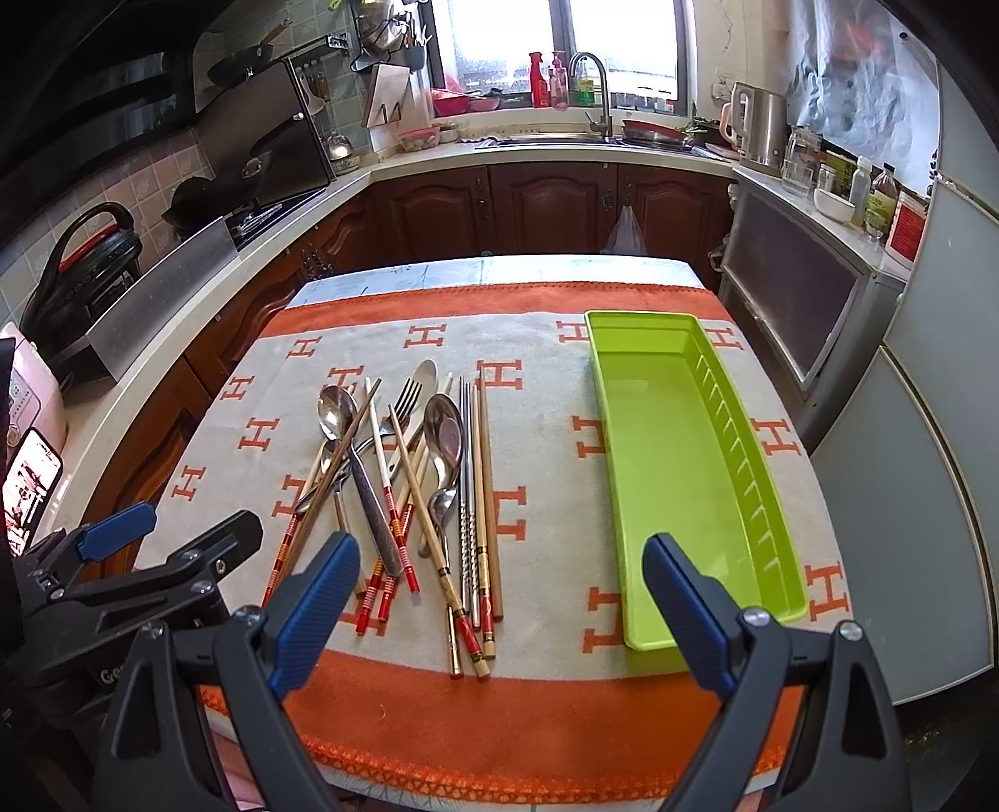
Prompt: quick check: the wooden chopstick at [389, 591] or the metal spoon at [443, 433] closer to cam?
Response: the wooden chopstick

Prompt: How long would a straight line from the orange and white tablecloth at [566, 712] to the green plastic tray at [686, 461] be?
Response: 21.0 cm

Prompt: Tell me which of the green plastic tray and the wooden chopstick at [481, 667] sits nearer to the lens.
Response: the wooden chopstick

